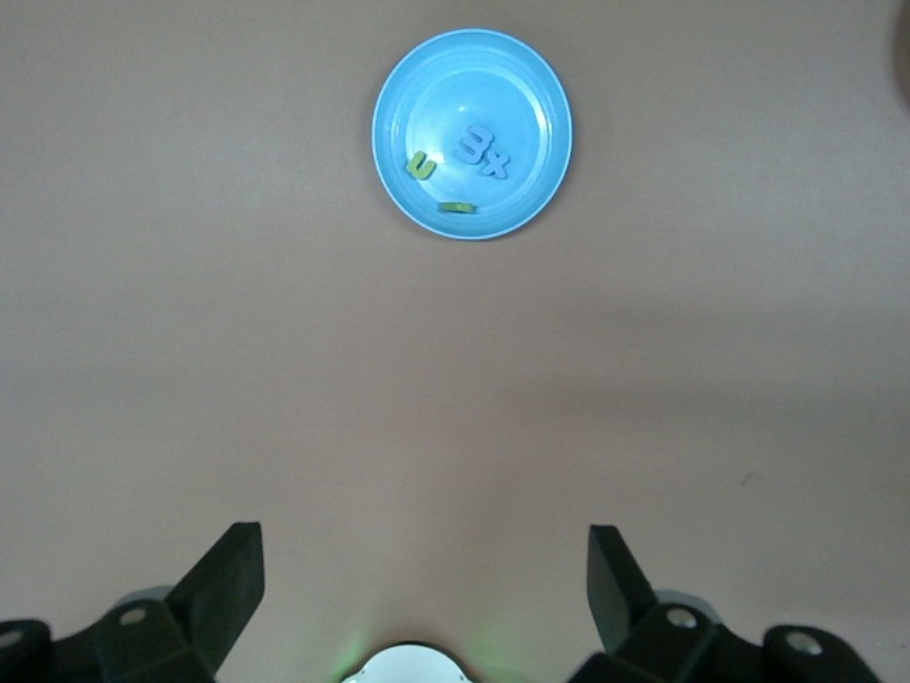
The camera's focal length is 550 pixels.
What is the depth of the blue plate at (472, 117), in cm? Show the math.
Actual size ≈ 19.9 cm
Opposite edges: (472, 29), (472, 238)
Apparent size = 238 - 29 = 209 px
Depth = focal length * actual size / apparent size = 550 * 19.9 / 209 = 52.4 cm
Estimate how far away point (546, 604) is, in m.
0.685
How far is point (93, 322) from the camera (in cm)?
62.6
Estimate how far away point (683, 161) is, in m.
0.568
